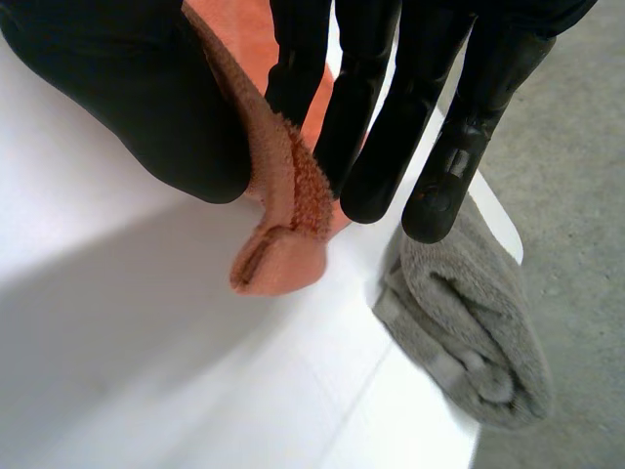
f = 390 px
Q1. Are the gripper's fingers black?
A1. Yes, they are black.

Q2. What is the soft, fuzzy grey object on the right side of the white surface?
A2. It is a folded grey cloth, like a towel.

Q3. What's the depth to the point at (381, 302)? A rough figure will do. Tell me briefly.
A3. 317 millimeters.

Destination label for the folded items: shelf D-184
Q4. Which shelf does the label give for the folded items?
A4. The label says they go on shelf D-184.

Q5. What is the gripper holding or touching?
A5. An orange cloth

